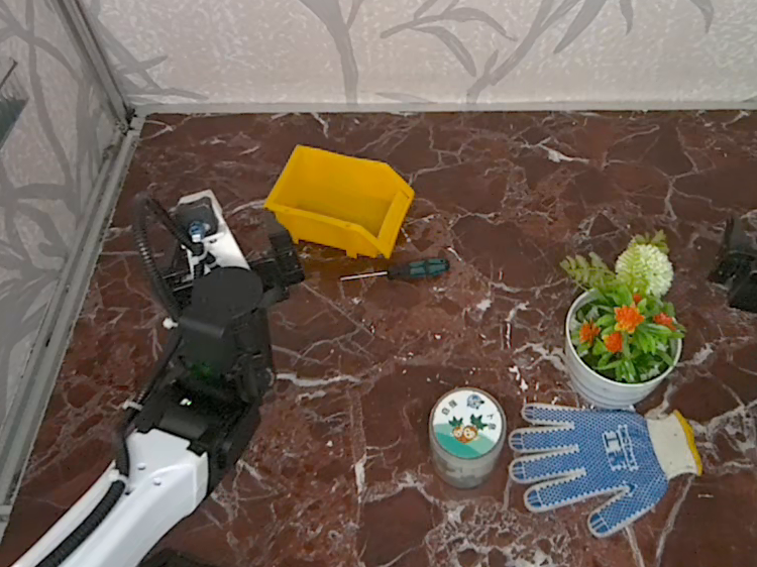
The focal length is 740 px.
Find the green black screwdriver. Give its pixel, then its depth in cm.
(421, 269), 101.6 cm
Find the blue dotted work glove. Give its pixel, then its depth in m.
(587, 456), 0.874 m
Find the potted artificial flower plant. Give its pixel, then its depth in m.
(625, 342), 0.775 m
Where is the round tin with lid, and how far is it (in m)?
(467, 425), 0.811 m
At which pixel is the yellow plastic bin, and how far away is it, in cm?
(354, 204), 106.8 cm
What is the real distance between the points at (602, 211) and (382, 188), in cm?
33.2
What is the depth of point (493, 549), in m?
0.811
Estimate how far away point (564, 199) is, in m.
1.121
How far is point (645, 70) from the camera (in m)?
1.226
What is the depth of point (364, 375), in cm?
94.4
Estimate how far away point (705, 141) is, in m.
1.201
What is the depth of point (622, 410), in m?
0.911
